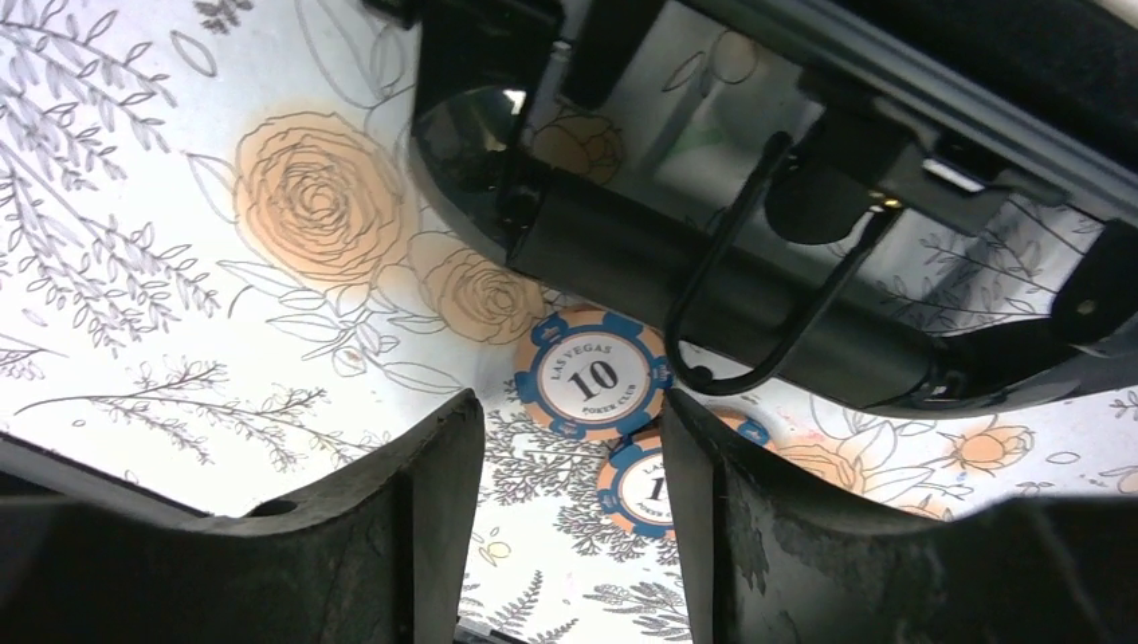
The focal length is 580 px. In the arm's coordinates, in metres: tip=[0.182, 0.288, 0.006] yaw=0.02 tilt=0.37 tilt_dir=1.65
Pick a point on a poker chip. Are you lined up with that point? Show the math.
Poker chip: at (591, 362)
Where the gripper would land: (571, 393)
Offset right in the image ≈ 0.005 m
Offset up in the image ≈ 0.010 m
Image right, in the arm's axes = (cos(yaw), sin(yaw)) = (cos(0.02), sin(0.02)) = (1.000, 0.020)
Image up, in the arm's axes = (-sin(yaw), cos(yaw)) = (-0.020, 1.000)
Move = offset right * image right + offset up * image up = 0.005 * (1.000, 0.020) + 0.010 * (-0.020, 1.000) = (0.005, 0.010) m
New position = tip + move = (0.182, 0.288) + (0.005, 0.010) = (0.187, 0.298) m
Distance to move = sqrt(0.005^2 + 0.010^2) = 0.011 m
Lined up (within 0.02 m)? 0.011 < 0.02, so yes
